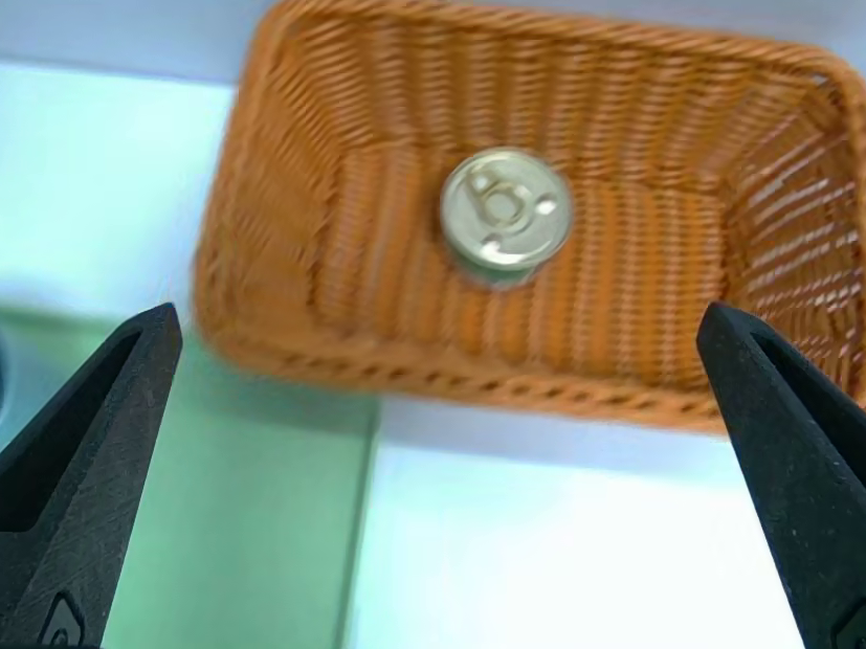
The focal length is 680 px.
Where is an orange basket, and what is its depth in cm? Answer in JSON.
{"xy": [705, 131], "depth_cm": 35.7}
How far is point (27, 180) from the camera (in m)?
0.407
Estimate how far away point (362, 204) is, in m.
0.390
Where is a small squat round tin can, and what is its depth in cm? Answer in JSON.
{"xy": [505, 194], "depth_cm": 34.6}
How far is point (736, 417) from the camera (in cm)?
10.5
